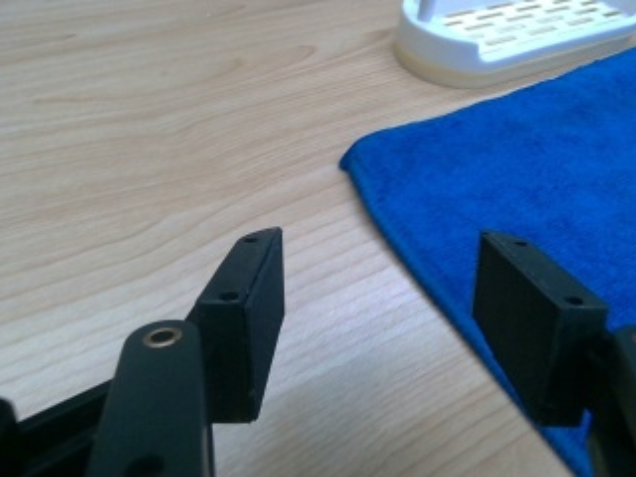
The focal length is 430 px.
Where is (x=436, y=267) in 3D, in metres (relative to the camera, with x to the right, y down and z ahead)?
(0.041, 0.010, 0.149)

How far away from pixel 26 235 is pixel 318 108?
13.2 centimetres

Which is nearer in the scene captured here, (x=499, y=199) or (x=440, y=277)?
(x=440, y=277)

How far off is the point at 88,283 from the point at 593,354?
0.144m

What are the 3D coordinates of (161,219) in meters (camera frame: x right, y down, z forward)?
(-0.058, -0.007, 0.164)

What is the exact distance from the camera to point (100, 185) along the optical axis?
0.174m

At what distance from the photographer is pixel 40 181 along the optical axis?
0.574 feet

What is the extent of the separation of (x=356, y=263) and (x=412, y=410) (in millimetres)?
53

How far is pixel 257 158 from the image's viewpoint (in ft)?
0.613

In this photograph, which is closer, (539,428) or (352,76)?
(539,428)

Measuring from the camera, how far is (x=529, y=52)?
0.728 feet

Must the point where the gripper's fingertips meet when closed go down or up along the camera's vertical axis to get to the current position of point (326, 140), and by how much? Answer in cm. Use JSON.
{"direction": "up", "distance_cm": 5.2}

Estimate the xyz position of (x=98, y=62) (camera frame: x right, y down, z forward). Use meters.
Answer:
(-0.114, -0.092, 0.229)

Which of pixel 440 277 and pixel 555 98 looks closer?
pixel 440 277

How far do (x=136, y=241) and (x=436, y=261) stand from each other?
0.352 feet

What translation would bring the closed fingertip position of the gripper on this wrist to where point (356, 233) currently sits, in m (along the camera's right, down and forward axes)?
(0.000, -0.009, 0.049)

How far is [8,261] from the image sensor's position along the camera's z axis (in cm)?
15.1

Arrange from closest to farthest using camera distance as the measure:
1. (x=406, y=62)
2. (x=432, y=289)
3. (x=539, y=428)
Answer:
(x=539, y=428) → (x=432, y=289) → (x=406, y=62)

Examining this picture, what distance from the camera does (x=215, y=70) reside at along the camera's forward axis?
0.227 metres

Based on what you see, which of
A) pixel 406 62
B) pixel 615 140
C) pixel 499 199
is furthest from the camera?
pixel 406 62

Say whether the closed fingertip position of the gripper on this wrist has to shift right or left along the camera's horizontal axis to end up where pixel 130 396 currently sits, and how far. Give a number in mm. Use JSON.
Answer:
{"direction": "left", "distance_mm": 38}

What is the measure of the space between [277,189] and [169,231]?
0.144 feet

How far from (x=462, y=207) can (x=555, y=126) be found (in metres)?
0.080

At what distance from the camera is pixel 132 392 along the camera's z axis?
2.17 inches

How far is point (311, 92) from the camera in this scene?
21.8 centimetres

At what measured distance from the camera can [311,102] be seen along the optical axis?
213 millimetres

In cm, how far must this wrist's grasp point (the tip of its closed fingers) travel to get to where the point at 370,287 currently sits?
3.6
